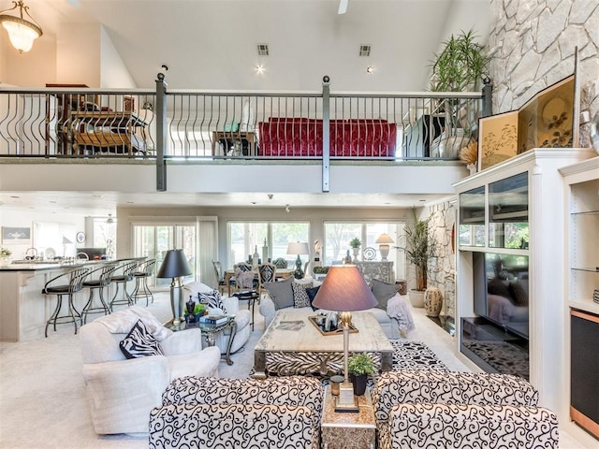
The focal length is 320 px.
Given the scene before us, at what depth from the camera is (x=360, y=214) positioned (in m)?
8.71

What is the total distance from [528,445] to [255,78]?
24.9 ft

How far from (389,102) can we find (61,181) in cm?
677

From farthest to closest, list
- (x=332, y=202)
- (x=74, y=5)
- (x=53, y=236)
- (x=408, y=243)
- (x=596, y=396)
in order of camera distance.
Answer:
(x=53, y=236) → (x=408, y=243) → (x=332, y=202) → (x=74, y=5) → (x=596, y=396)

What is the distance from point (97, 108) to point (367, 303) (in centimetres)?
572

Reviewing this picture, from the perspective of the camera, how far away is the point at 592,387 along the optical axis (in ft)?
7.57

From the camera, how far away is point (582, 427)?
2385 mm

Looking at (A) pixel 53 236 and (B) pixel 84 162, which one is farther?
(A) pixel 53 236

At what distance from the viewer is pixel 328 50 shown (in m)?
6.78

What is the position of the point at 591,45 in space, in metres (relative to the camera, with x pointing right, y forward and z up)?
(2.60, 2.88, 1.59)

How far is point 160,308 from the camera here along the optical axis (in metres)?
6.78

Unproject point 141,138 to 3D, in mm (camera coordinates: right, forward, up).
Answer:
(-3116, 6398, 1692)

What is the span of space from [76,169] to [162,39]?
3.89 m

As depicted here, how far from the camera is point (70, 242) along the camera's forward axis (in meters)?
11.0

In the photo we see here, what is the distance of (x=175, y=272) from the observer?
3.58 metres

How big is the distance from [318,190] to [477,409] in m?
3.19

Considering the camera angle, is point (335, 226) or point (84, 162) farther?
point (335, 226)

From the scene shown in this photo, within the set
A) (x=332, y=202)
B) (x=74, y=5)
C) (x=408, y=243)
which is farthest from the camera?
(x=408, y=243)

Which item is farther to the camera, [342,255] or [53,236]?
[53,236]

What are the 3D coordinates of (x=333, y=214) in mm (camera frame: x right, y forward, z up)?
(923, 8750, 266)

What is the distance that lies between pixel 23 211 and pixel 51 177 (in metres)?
7.37

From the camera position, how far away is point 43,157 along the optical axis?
4.25 meters

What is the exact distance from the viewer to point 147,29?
21.2 feet
